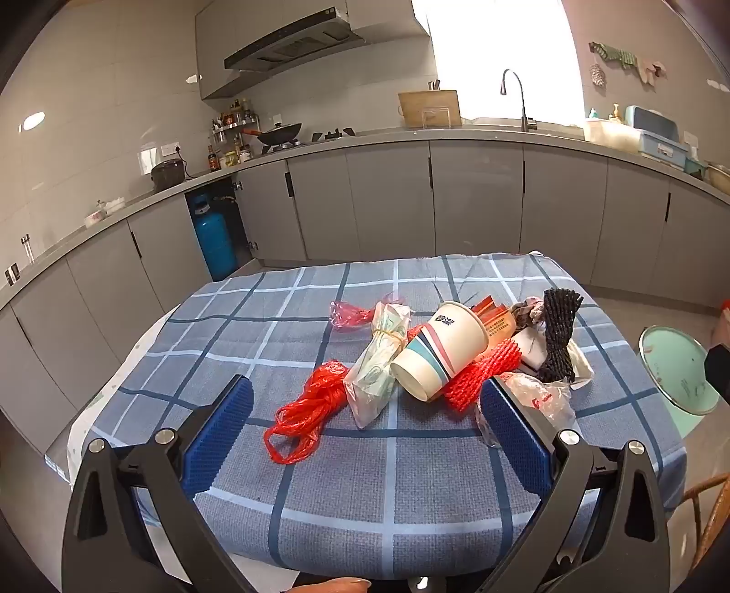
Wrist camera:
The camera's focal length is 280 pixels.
Looking through the camera, the point at (411, 123) is about 1.43 m away.
Comparing the point at (331, 444) with the point at (321, 117), the nearer to the camera is the point at (331, 444).
The distance between the lens and the point at (522, 322) is 0.35 m.
The estimated depth of the point at (302, 71) from the camera is 1.54 m.
Measured from the camera, the point at (275, 457) is 0.25 m away.
From the look of it, the point at (375, 116) is 1.58 m from the camera.
Measured point to point, the point at (375, 116) and the point at (522, 322) are 1.76 m apart.
